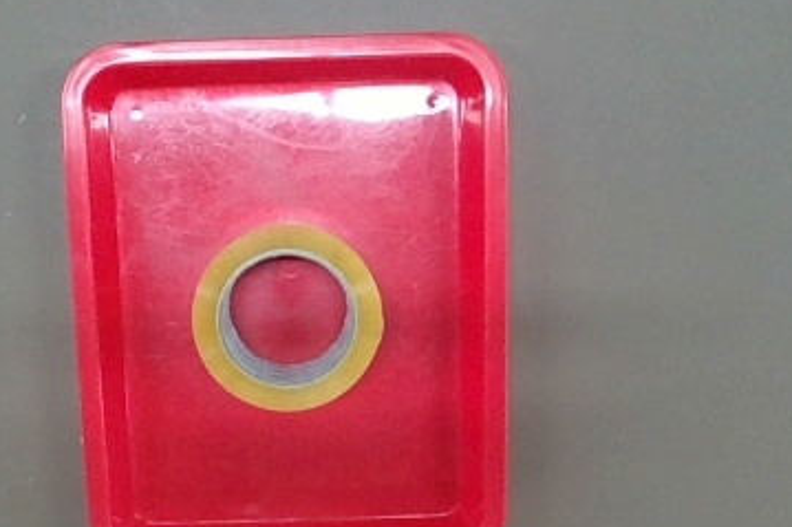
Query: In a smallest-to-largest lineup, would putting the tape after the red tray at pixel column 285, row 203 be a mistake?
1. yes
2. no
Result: 1. yes
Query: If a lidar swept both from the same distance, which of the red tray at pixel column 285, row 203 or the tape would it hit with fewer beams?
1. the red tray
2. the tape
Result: 2. the tape
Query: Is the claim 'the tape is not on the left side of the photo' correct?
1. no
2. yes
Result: 1. no
